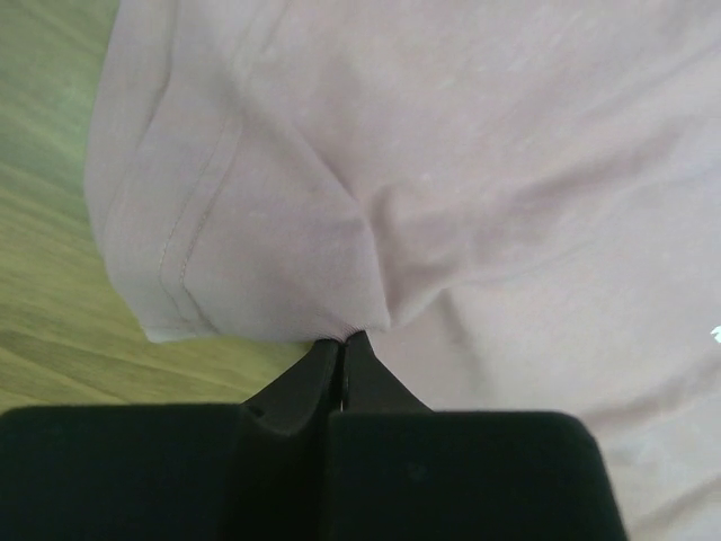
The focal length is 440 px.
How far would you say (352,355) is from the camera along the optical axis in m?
0.109

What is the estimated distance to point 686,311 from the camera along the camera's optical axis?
0.220 metres

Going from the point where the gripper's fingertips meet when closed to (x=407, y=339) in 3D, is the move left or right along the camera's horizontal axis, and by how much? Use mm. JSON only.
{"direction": "right", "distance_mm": 26}

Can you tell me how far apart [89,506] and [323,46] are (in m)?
0.144

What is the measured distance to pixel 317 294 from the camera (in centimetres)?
16.4

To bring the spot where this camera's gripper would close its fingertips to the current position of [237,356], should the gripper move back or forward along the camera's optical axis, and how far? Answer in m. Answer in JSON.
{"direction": "forward", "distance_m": 0.035}

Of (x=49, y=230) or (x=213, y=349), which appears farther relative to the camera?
(x=213, y=349)

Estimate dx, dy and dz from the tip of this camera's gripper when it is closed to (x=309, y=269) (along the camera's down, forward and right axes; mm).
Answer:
(-21, 13, -14)

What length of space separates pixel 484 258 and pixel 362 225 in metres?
0.053

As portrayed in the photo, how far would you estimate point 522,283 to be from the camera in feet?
0.633

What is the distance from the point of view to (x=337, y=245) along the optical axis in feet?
0.538

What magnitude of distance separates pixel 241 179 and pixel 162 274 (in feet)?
0.146

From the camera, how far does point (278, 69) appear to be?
0.142 meters

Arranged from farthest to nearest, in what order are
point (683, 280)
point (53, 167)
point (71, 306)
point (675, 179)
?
point (683, 280), point (675, 179), point (71, 306), point (53, 167)

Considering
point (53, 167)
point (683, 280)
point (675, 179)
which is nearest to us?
point (53, 167)

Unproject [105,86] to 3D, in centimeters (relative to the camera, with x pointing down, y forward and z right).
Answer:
(-5.9, 13.5, -8.0)

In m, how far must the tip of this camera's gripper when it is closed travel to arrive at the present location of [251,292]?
0.039

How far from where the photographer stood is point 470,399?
8.60 inches

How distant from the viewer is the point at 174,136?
145 millimetres

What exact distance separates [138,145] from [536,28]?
14.1 centimetres

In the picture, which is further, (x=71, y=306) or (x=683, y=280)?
(x=683, y=280)

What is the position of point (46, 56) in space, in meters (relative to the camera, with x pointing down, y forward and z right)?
(-0.065, 0.130, -0.094)

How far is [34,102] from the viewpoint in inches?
5.26

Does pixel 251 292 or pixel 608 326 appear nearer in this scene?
pixel 251 292

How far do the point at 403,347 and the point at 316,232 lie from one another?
0.228 ft

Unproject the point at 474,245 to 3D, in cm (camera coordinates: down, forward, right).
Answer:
(-1.2, 17.9, 4.5)

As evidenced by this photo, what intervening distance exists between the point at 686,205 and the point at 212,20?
8.02 inches
